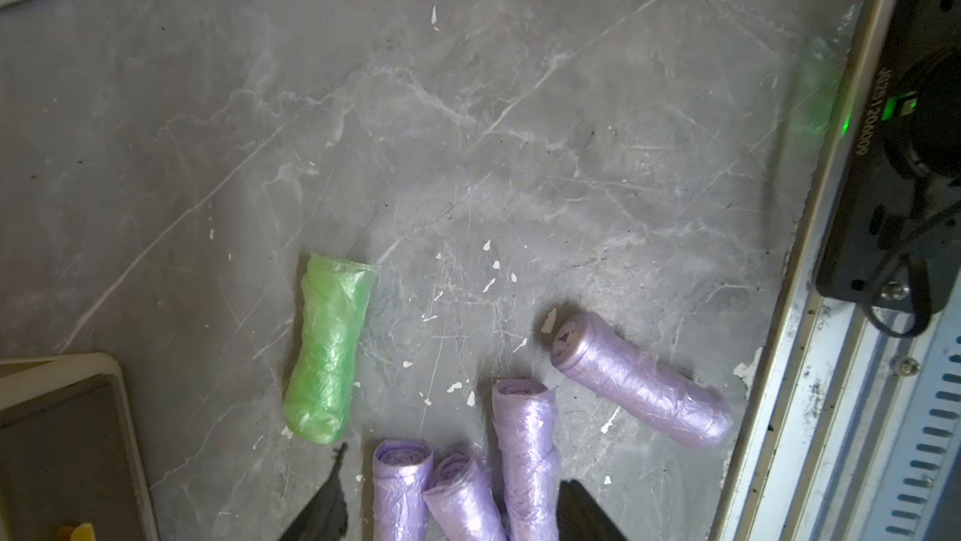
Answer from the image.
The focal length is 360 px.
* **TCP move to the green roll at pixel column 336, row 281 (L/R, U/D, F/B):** Left by 5.8 centimeters, then up by 0.7 centimeters, then forward by 11.3 centimeters.
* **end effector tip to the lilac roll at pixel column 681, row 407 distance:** 17.2 centimeters.
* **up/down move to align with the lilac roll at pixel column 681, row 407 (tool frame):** Down by 5.7 centimeters.
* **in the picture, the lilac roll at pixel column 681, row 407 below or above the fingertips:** Above.
